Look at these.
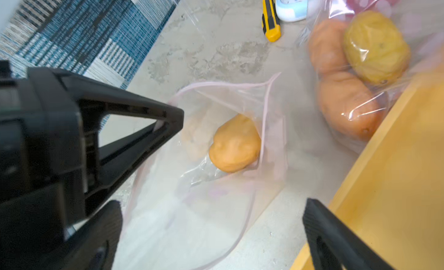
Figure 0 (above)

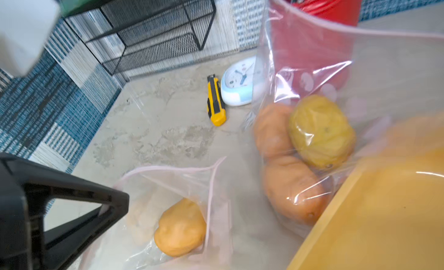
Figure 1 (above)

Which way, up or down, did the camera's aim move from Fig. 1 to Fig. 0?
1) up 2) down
2
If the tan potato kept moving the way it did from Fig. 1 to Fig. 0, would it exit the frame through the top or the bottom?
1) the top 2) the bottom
1
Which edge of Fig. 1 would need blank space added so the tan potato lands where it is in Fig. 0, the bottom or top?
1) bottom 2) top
1
